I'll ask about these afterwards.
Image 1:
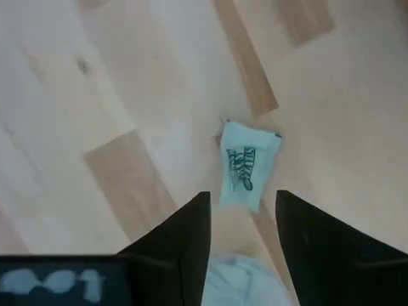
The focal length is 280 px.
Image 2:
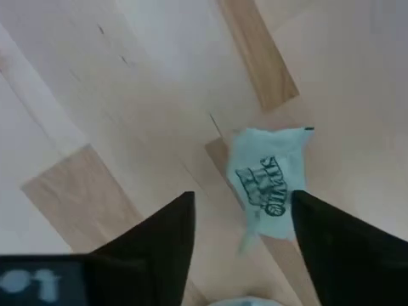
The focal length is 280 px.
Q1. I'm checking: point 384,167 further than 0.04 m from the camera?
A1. yes

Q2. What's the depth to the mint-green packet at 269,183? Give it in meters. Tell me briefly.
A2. Somewhere near 0.106 m.

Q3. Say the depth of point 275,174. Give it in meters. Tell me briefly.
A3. It's roughly 0.104 m from the lens.

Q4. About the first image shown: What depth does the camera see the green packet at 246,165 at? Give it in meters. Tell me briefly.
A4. The green packet at 246,165 sits about 0.163 m away.

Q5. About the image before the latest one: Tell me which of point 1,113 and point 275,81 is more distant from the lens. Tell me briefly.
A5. That would be point 1,113.

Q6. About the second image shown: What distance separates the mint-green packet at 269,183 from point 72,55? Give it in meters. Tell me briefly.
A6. About 0.090 m.

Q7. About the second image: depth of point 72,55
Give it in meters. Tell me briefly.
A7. It's roughly 0.108 m from the lens.

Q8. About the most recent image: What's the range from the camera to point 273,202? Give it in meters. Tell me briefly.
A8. Maybe 0.108 m.

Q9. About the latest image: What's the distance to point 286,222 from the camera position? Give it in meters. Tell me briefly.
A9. That's 0.111 m.

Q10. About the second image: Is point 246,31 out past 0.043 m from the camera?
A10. yes

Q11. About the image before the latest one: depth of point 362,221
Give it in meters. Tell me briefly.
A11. I'd say 0.157 m.

